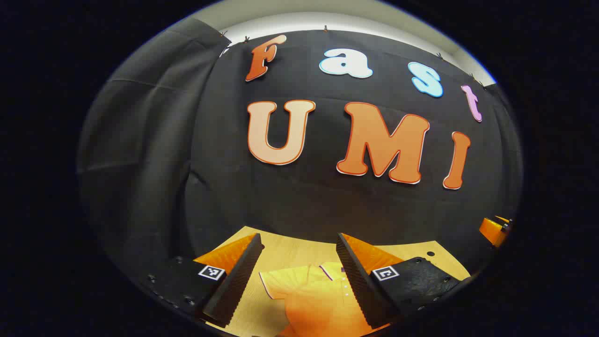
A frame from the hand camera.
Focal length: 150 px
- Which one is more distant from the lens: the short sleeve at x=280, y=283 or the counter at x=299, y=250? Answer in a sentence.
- For the short sleeve at x=280, y=283 versus the counter at x=299, y=250, the deeper object is the counter.
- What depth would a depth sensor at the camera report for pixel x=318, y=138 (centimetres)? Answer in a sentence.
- By my estimate, pixel x=318, y=138 is 58.4 cm from the camera.
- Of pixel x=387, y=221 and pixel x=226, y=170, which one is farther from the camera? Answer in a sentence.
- In this photo, of pixel x=226, y=170 and pixel x=387, y=221, the more distant one is pixel x=226, y=170.
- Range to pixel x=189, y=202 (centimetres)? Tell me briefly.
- Pixel x=189, y=202 sits 60.9 cm from the camera.
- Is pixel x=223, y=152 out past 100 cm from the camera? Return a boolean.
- false
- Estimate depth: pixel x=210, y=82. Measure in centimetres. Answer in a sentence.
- Relative to the camera, pixel x=210, y=82 sits at a depth of 57.5 cm.
